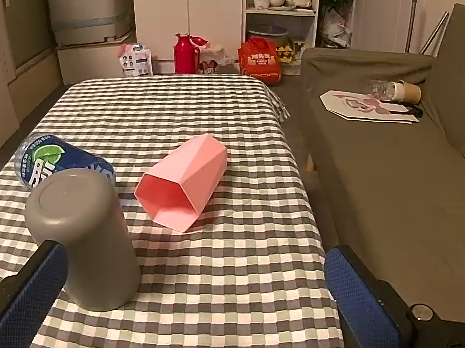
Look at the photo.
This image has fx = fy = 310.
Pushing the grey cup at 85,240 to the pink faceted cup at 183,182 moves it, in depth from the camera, farther
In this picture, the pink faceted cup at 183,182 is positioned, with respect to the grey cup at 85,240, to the right.
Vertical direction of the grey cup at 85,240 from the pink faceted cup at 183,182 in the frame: down
